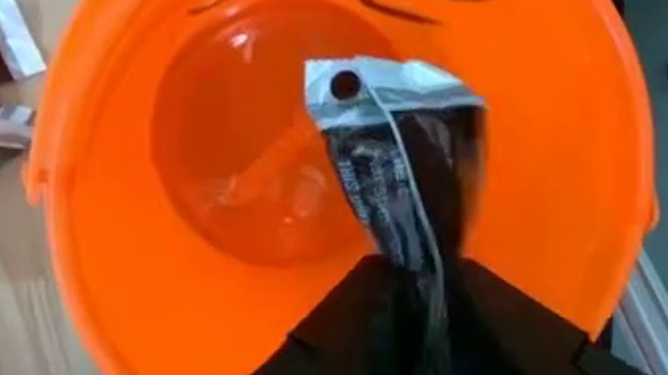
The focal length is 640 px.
**Question:** If the camera image is displayed rotated a half-turn, which side, left or right, would the dark-wrapped candy bar at (387,149) be on relative to the orange cup at (119,266)?
**Answer:** Left

**Question:** In pixel coordinates where y counts downward from the top row, which of the orange cup at (119,266) or the dark-wrapped candy bar at (387,149) has the larger y value?
**Answer:** The orange cup

**Question:** A rope from the camera is just long enough to reach the dark-wrapped candy bar at (387,149). Would it reach the orange cup at (119,266) too?
**Answer:** No

**Question:** If a robot that mixes up left and right were told to grab the one on the left in this view, which of the orange cup at (119,266) or the dark-wrapped candy bar at (387,149) would it grab?
**Answer:** The dark-wrapped candy bar

**Question:** Reading the picture upward from its lower edge, which comes last, the orange cup at (119,266) or the dark-wrapped candy bar at (387,149)?
**Answer:** The dark-wrapped candy bar

